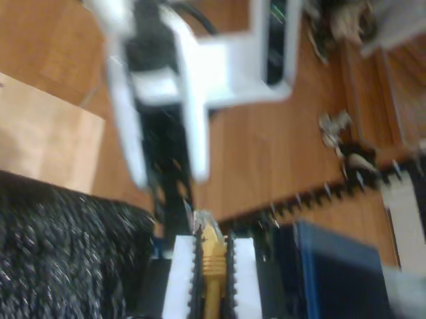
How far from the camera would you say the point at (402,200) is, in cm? I'd estimate 307.9 centimeters.
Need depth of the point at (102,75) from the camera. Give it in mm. It's roughly 1783 millimeters from the lens.
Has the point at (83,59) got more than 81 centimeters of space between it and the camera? Yes.
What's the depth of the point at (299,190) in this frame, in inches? The depth is 98.5 inches.
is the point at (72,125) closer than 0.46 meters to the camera No.
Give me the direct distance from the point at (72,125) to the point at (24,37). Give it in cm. Close to 108.5 centimeters.
